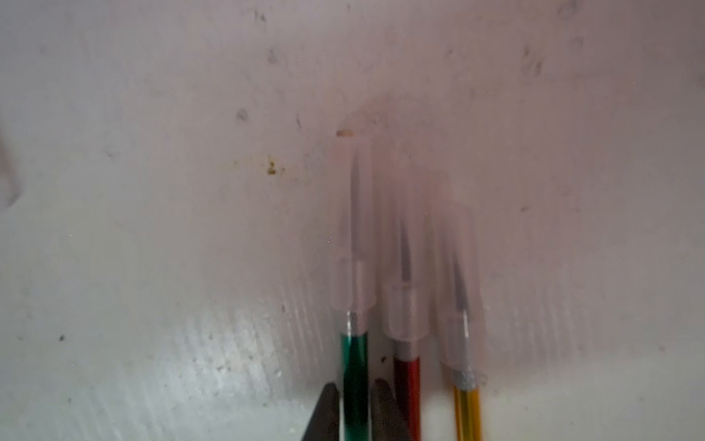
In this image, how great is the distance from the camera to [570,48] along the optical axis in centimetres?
8.3

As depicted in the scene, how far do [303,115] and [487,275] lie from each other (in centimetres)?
6.7

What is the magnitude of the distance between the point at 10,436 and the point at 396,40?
0.547 ft

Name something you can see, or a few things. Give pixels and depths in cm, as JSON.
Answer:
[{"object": "translucent whitish protective cap", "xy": [351, 244], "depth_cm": 9.5}, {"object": "green knife", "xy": [356, 428], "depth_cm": 9.2}, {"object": "table", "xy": [107, 326], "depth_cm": 10.2}]

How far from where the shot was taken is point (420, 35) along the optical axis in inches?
3.27

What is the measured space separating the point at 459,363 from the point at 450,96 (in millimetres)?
72

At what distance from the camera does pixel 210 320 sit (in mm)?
101

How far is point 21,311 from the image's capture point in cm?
10.1

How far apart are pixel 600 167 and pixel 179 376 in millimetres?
137

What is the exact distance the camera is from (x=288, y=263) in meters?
0.097

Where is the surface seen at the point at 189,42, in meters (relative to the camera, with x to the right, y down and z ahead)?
(-0.042, -0.043, 0.084)

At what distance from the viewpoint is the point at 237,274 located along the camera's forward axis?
0.098 m

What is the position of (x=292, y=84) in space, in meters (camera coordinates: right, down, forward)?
(-0.016, -0.033, 0.086)

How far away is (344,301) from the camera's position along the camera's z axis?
96mm

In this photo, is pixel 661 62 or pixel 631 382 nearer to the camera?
pixel 661 62

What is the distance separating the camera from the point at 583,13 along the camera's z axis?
8.1 cm

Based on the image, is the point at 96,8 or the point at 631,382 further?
the point at 631,382
